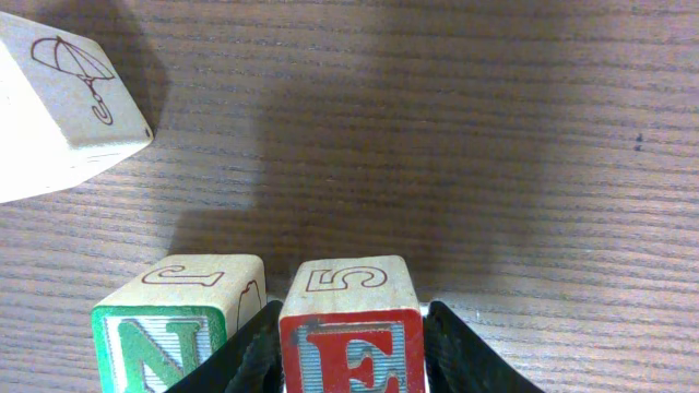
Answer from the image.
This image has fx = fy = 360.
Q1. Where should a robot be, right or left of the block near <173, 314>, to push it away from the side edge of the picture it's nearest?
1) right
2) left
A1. 2

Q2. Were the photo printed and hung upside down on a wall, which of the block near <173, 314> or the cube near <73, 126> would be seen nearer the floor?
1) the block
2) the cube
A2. 2

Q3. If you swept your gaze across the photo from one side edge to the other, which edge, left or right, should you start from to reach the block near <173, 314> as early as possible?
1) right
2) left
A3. 2

